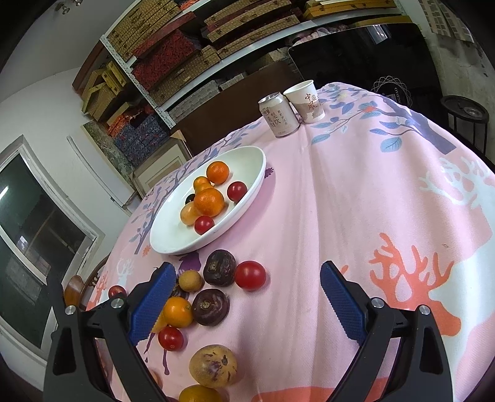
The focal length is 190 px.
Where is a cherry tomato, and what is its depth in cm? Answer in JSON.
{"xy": [250, 275], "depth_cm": 16.6}
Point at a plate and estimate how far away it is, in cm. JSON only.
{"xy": [170, 236], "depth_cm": 32.3}
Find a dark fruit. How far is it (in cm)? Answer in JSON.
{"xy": [210, 305], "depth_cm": 16.9}
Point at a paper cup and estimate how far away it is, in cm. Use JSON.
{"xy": [303, 95], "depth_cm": 31.7}
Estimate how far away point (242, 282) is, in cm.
16.8
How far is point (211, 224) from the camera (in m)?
0.255
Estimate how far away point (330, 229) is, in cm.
17.0
